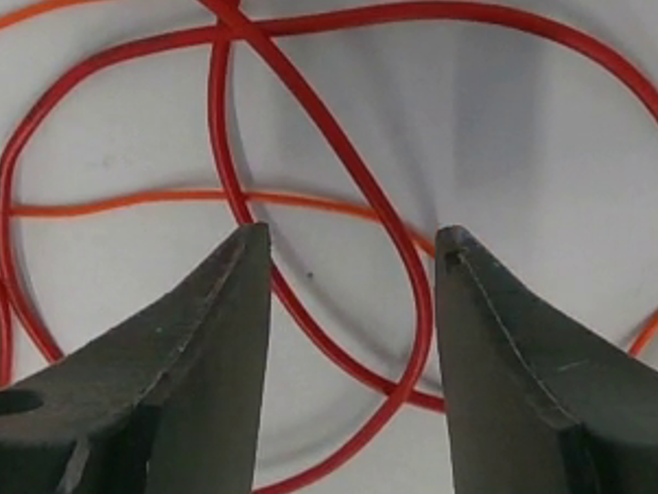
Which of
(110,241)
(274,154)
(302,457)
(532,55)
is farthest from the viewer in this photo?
(302,457)

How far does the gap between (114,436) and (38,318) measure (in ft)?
0.495

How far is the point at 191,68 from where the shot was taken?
0.527 ft

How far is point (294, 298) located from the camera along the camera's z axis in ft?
0.596

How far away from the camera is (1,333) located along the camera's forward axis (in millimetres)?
204

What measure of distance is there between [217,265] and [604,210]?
0.255ft

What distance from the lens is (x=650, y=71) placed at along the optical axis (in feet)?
0.468

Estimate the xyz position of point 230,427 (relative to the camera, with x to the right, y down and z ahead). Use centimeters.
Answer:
(-1.2, 2.1, 10.3)

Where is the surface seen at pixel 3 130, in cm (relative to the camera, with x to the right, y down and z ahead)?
(-6.8, -2.5, 17.7)

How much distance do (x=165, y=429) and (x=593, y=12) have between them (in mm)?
105

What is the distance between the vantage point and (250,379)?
12.0cm

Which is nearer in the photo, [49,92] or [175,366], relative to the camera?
[175,366]

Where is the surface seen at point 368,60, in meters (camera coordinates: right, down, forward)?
(0.007, -0.034, 0.152)

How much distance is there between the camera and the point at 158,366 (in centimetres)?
8.6

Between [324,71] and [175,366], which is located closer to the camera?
[175,366]

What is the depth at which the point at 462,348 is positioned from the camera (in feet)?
0.349

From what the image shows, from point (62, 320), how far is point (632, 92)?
135 mm

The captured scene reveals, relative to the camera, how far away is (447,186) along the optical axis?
0.163 m

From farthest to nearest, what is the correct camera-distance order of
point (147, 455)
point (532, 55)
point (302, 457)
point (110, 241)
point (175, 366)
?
point (302, 457)
point (110, 241)
point (532, 55)
point (175, 366)
point (147, 455)

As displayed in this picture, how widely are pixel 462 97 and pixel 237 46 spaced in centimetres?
4.3

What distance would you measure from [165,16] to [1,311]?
8.5cm

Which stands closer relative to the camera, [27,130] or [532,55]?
[532,55]

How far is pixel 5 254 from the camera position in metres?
0.192
